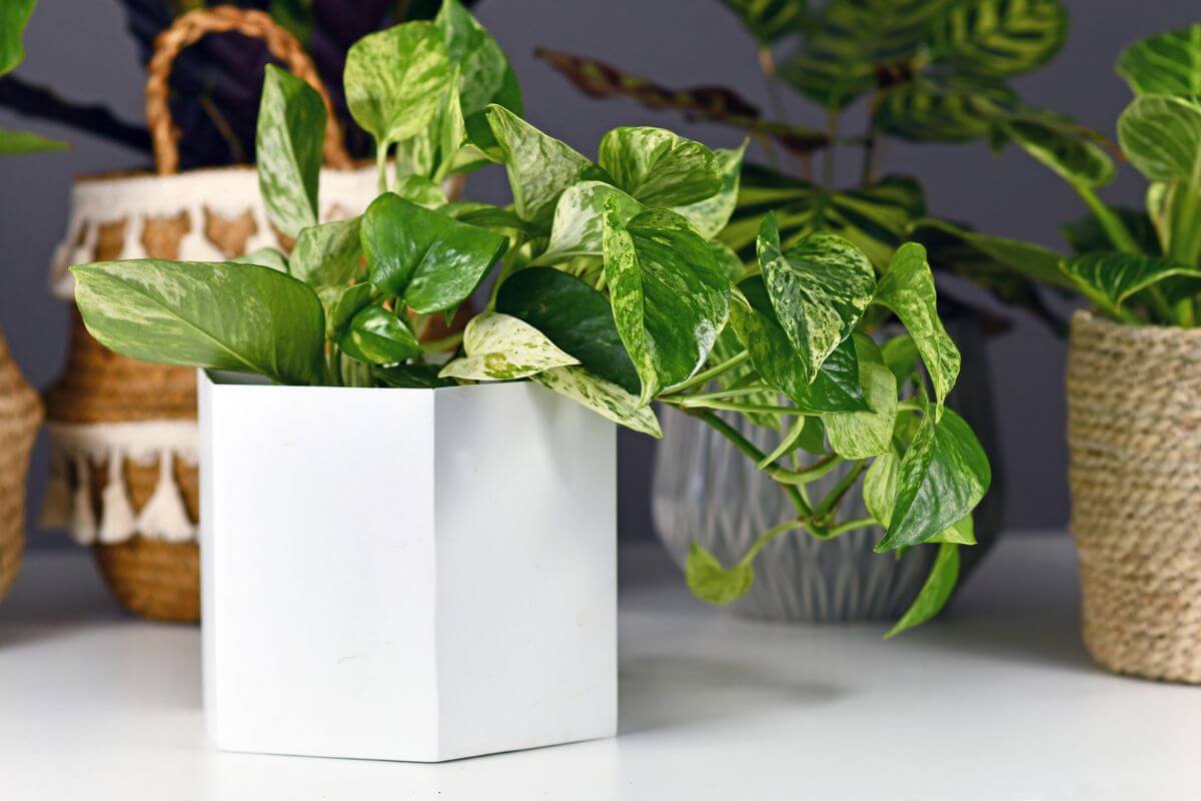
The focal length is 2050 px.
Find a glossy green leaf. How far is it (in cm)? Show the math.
Position in the image: (205, 317)
Edge pixels: (76, 293), (323, 336)
Apparent size = sqrt((323 - 76)**2 + (336 - 293)**2) = 251 px
Real size ~ 8.3 cm
Distance from the camera = focal length * real size / apparent size = 2050 * 8.3 / 251 = 67.8 cm
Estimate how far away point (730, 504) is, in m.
0.93
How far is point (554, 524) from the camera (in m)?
0.72
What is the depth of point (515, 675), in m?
0.72
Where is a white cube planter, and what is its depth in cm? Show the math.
Position in the image: (404, 571)
Edge pixels: (203, 542), (614, 596)
Apparent size = sqrt((614 - 203)**2 + (596 - 542)**2) = 415 px
Real size ~ 14.4 cm
Distance from the camera = focal length * real size / apparent size = 2050 * 14.4 / 415 = 71.1 cm
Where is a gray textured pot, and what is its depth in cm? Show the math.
Position in the image: (798, 559)
Edge pixels: (659, 532), (999, 492)
Apparent size = sqrt((999 - 659)**2 + (532 - 492)**2) = 342 px
Real size ~ 15.7 cm
Distance from the camera = focal length * real size / apparent size = 2050 * 15.7 / 342 = 94.1 cm
